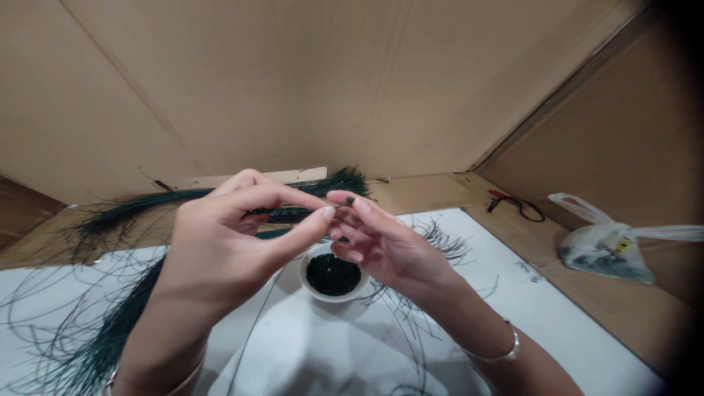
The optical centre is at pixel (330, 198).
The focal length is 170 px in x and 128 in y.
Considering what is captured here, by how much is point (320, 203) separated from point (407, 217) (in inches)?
15.20

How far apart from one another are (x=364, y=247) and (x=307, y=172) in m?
0.42

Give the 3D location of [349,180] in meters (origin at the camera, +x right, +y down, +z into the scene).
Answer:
(0.051, -0.063, 0.468)

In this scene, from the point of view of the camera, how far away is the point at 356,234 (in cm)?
17.8

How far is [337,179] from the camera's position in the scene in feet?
1.49

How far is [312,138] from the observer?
14.78 inches

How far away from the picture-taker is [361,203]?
0.13m

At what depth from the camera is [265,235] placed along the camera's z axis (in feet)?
1.27

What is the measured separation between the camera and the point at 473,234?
0.41 m

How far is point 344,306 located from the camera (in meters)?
0.29

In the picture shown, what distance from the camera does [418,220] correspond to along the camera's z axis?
437 millimetres

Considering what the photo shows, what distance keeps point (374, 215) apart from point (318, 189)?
332 millimetres

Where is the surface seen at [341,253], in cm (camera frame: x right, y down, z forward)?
(0.9, 6.3, 14.9)

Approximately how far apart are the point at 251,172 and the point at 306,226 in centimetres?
6.6

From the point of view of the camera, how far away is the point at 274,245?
9.3 centimetres

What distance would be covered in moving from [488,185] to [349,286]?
1.952 feet

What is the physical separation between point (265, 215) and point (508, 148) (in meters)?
0.71

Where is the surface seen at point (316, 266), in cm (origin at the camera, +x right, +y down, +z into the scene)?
(-2.5, 16.2, 31.4)
